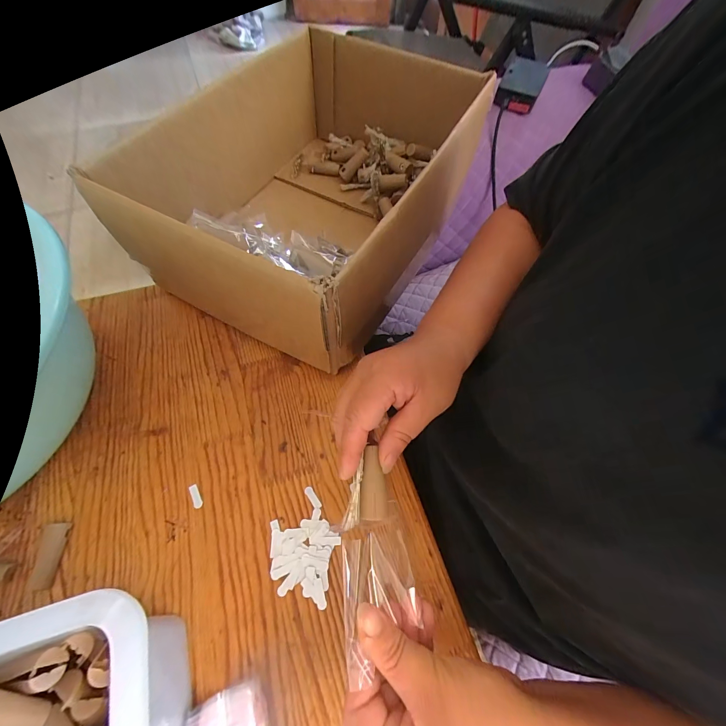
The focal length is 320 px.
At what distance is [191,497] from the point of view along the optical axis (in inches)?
11.99

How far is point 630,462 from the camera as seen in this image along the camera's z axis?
17.6 centimetres

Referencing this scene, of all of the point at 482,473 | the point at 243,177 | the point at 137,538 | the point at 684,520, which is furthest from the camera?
the point at 243,177

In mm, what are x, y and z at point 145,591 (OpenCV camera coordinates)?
(-185, 194, 272)

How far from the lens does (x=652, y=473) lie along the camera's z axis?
16.7 centimetres

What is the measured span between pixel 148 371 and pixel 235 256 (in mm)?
207

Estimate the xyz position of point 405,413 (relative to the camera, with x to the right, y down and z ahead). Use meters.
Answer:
(0.030, 0.037, 0.230)

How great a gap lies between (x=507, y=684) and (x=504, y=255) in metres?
0.302

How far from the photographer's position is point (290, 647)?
0.842ft

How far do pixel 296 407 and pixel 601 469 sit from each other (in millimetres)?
268

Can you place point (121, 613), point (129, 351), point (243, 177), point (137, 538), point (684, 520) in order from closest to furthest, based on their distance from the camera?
point (684, 520)
point (121, 613)
point (137, 538)
point (129, 351)
point (243, 177)

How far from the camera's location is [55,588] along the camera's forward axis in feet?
0.880

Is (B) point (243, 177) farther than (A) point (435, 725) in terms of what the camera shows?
Yes

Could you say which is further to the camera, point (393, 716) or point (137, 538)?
point (137, 538)

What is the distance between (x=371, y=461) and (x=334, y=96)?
542 mm

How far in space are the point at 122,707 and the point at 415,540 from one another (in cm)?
21.4

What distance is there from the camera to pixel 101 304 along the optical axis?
405 mm

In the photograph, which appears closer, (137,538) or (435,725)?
(435,725)

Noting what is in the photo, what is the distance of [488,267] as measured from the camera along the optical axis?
0.968ft

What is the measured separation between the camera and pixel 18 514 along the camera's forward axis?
293 millimetres

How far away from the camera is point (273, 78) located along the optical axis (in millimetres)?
401

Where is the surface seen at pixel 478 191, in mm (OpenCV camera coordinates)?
(221, -327, 610)

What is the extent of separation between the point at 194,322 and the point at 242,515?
0.238 meters
